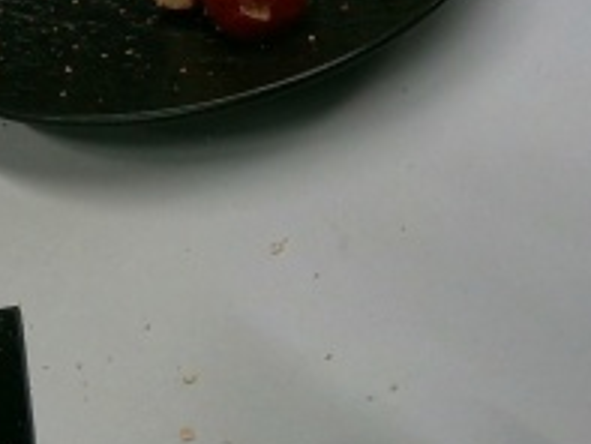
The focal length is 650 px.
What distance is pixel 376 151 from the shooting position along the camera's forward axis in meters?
0.180

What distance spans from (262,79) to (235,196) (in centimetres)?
3.1

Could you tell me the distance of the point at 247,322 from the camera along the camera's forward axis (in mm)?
151

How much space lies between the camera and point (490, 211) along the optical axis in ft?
0.528

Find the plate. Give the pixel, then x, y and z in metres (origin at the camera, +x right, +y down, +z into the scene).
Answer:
[73,46], at (-0.072, -0.057, 0.215)

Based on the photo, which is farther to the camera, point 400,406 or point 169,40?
point 169,40

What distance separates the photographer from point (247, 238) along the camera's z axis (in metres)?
0.168

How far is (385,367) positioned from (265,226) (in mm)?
51

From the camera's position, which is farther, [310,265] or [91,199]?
[91,199]

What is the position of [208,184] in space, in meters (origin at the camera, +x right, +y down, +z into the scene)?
(-0.024, -0.010, 0.183)

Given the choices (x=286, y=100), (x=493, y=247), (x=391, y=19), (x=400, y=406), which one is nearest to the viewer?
(x=400, y=406)

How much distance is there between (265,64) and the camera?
0.593 ft

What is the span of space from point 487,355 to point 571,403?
0.019 m

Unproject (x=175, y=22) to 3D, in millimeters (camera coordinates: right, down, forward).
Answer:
(-39, -65, 219)

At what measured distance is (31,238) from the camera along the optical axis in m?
0.180

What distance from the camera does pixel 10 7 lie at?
236 mm

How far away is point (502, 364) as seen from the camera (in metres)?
0.134
